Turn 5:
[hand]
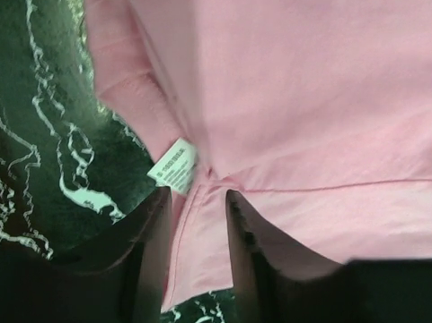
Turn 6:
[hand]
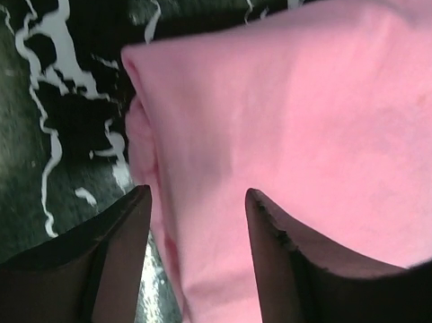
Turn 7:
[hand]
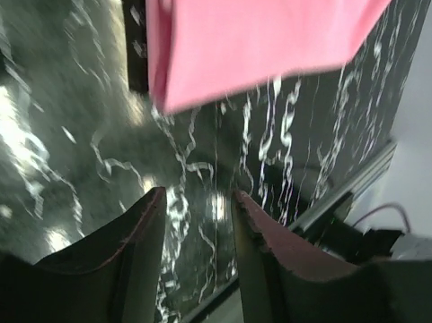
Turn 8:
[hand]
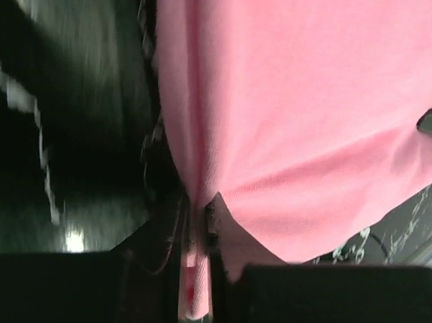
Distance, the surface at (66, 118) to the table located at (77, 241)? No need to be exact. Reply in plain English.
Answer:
The distance from the surface at (66, 118) to the table located at (77, 241) is 5 cm.
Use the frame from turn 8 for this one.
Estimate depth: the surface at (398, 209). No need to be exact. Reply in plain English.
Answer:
The surface at (398, 209) lies at roughly 39 cm from the camera.
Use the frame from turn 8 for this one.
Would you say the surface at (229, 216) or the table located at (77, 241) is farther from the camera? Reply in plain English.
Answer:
Comparing the table located at (77, 241) and the surface at (229, 216), the more distant object is the table located at (77, 241).
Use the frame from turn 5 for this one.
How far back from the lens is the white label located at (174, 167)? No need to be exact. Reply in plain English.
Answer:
The range from the camera to the white label located at (174, 167) is 20 cm.
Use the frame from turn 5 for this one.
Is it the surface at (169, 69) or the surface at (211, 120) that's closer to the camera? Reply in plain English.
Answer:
Between the surface at (169, 69) and the surface at (211, 120), the lens is nearest to the surface at (169, 69).
